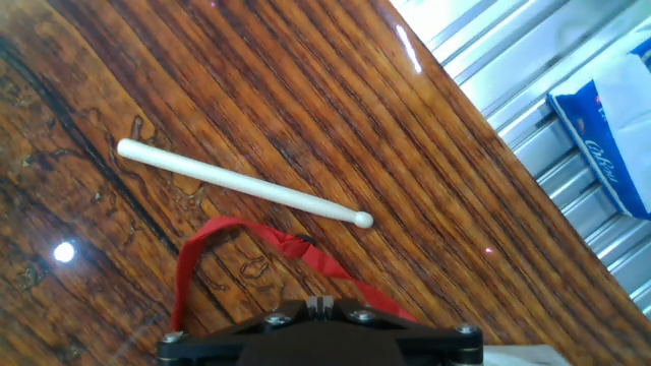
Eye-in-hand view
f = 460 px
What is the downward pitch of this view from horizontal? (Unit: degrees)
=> 81
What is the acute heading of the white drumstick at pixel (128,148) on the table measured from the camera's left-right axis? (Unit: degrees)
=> 18
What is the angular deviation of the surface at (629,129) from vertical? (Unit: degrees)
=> 87
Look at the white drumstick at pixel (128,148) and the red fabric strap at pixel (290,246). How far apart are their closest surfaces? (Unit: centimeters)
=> 2.1
